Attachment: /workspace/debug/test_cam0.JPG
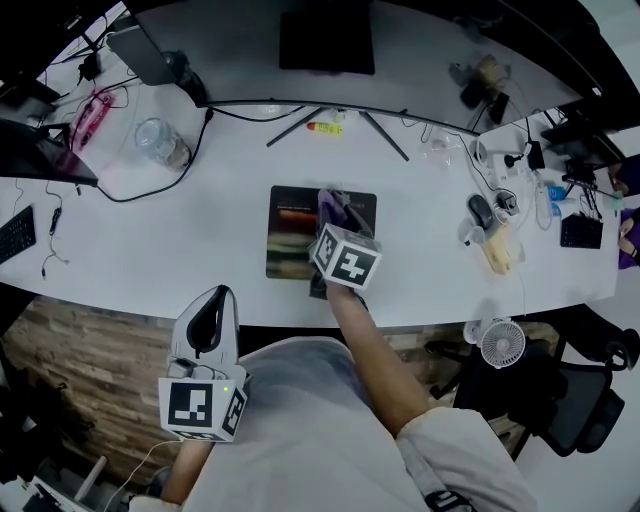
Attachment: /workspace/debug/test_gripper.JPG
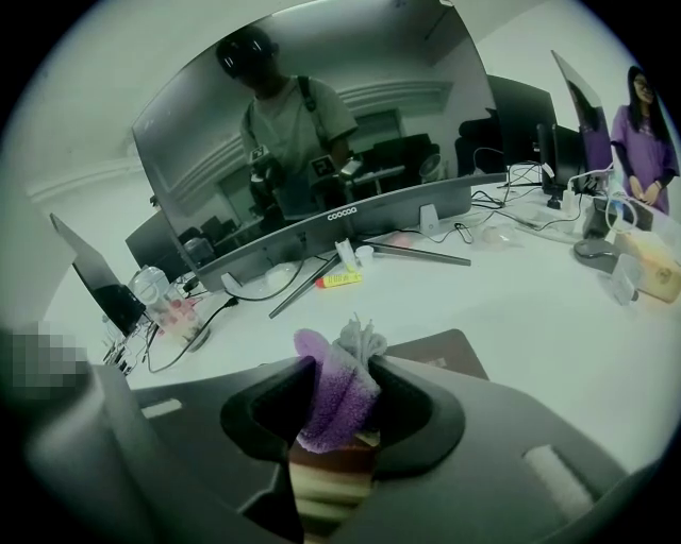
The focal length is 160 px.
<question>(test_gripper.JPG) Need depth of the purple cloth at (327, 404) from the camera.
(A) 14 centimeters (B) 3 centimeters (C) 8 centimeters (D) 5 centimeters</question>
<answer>C</answer>
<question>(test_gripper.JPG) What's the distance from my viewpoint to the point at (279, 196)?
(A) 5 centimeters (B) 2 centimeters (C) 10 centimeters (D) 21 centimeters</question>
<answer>D</answer>
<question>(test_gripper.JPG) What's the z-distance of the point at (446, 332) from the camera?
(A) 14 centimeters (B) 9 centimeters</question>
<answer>A</answer>
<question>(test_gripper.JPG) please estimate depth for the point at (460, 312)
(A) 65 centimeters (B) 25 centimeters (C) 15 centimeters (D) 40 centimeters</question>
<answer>C</answer>
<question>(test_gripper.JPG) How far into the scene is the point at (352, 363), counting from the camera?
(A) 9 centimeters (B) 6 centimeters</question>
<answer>A</answer>
